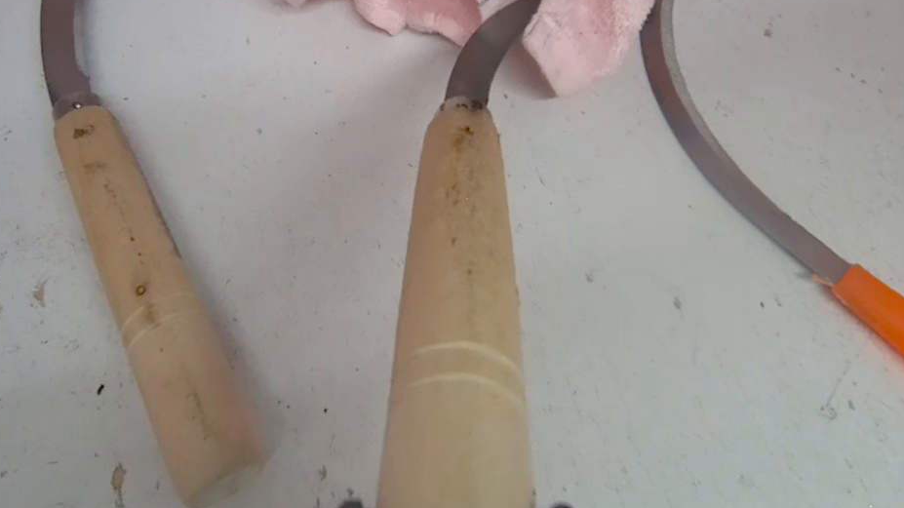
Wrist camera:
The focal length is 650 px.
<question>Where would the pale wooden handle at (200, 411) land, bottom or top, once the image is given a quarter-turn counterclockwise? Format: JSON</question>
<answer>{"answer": "bottom"}</answer>
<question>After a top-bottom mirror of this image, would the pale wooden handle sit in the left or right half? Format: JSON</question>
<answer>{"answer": "left"}</answer>
